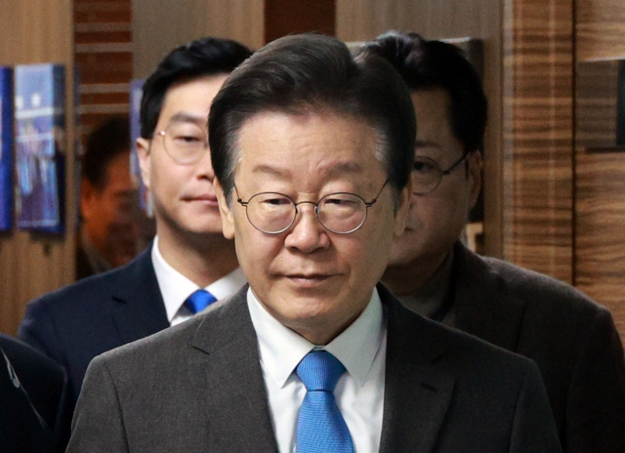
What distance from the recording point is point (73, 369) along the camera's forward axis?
5.54 metres

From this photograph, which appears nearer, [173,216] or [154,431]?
[154,431]

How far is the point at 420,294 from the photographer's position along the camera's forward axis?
16.9 ft

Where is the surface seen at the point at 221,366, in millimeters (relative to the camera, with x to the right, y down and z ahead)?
(-156, 239, 3777)

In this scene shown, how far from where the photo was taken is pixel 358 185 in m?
3.67

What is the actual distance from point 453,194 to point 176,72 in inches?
48.5

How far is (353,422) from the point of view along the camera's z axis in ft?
12.4

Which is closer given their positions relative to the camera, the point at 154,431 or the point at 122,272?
the point at 154,431

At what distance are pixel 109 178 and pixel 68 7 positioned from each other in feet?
2.59

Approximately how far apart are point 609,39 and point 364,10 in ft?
4.29

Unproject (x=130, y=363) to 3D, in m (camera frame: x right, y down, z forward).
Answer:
(-0.31, 0.23, 3.77)

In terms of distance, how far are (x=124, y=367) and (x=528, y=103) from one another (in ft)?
12.2

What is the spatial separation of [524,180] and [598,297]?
1.57 feet

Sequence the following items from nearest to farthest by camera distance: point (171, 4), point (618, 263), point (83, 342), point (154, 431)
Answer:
point (154, 431), point (83, 342), point (618, 263), point (171, 4)

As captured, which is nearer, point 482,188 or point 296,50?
point 296,50

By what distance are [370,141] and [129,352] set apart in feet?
1.81

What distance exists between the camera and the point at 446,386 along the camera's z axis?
150 inches

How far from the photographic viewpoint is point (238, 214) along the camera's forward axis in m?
3.73

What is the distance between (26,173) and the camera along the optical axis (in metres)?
9.62

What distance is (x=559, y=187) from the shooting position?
23.7ft

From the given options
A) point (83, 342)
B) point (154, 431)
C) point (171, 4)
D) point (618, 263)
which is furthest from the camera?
point (171, 4)

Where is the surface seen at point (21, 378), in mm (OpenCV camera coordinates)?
(-611, 319, 4656)

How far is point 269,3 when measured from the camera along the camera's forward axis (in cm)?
865
